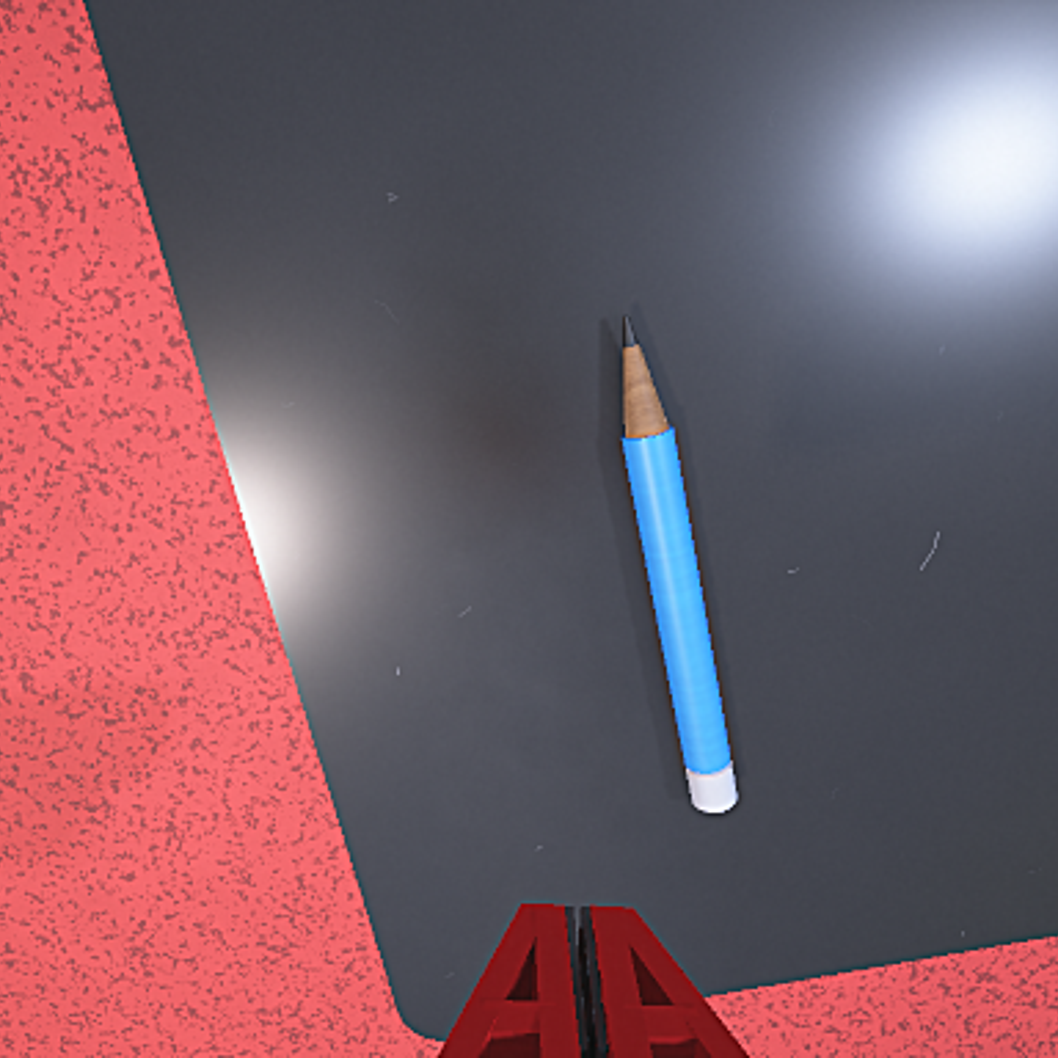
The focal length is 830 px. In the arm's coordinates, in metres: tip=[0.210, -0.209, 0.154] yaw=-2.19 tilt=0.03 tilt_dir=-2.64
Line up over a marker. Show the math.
Marker: at (676, 582)
Spot straight below the gripper: (524, 590)
Gap right in the picture ~ 0.035 m
Gap up in the picture ~ 0.008 m
Picture right, in the arm's axes = (cos(yaw), sin(yaw)) = (cos(-2.19), sin(-2.19)) = (-0.580, -0.814)
Picture up, in the arm's axes = (-sin(yaw), cos(yaw)) = (0.814, -0.580)
Move = gap right * picture right + gap up * picture up = 0.035 * (-0.580, -0.814) + 0.008 * (0.814, -0.580) = (-0.014, -0.033) m
Target = tip + move = (0.210, -0.209) + (-0.014, -0.033) = (0.196, -0.242) m
Distance to move = sqrt((-0.014)**2 + (-0.033)**2) = 0.036 m
Already lined up (within 0.02 m)? 0.036 >= 0.02, so no
